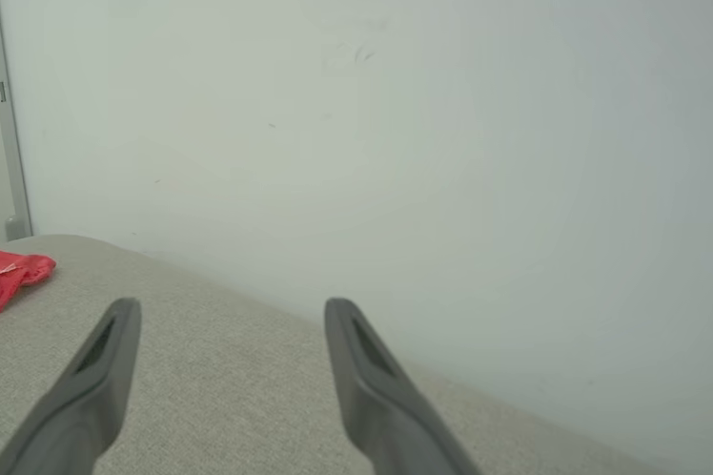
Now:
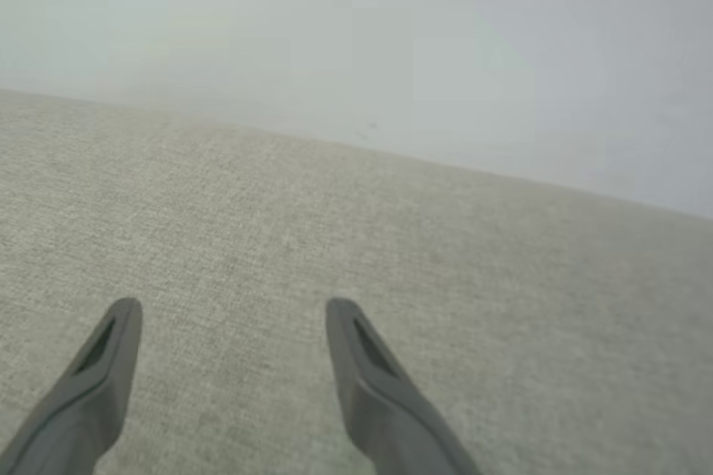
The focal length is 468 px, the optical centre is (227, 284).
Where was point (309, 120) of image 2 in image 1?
[480, 366]
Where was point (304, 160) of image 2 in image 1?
[510, 439]
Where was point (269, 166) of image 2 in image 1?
[487, 440]
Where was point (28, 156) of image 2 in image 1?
[327, 396]
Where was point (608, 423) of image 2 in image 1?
out of view
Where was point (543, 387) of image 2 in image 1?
out of view
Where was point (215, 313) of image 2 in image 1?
out of view
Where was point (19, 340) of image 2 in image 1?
out of view
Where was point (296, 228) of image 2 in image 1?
out of view
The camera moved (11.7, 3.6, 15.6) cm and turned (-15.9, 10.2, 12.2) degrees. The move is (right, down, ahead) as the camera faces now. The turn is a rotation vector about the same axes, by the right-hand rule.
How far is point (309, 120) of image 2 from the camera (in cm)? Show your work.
In image 1: (480, 366)
Lens distortion: small
Corrected for the turn = (480, 366) rotated by (15.9, -10.2, -12.2) degrees = (379, 192)
Disparity in y = 192 − 120 = 72 px
Pixels from centre = 192 − 284 = -92 px
Depth = (focal length × move down − pixels from centre × move ahead) / disparity = (468 × 3.6 − (-92) × 15.6) / 72 = (1684.8 − (-1435.2)) / 72 = 3120 / 72 = 43.3 cm
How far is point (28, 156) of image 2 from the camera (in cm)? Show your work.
In image 1: (327, 396)
Lens distortion: small
Corrected for the turn = (327, 396) rotated by (15.9, -10.2, -12.2) degrees = (248, 250)
Disparity in x = 248 − 28 = 220 px
Pixels from centre = 248 − 227 = 21 px
Depth = (focal length × move right − pixels from centre × move ahead) / disparity = (468 × 11.7 − 21 × 15.6) / 220 = (5475.6 − 327.6) / 220 = 5148 / 220 = 23.4 cm
